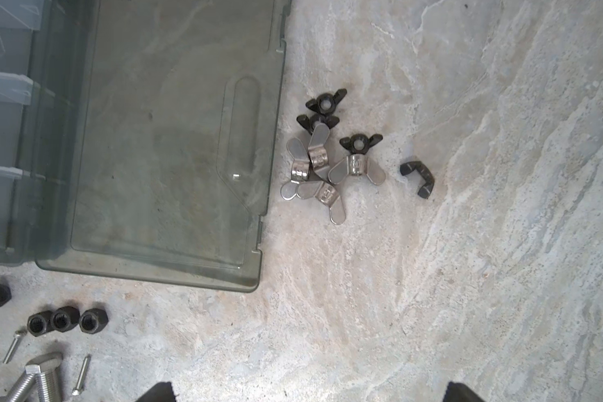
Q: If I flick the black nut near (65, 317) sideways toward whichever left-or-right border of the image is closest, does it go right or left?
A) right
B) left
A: B
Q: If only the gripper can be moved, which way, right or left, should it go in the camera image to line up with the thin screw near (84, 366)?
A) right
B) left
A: B
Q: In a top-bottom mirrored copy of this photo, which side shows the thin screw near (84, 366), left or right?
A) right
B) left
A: B
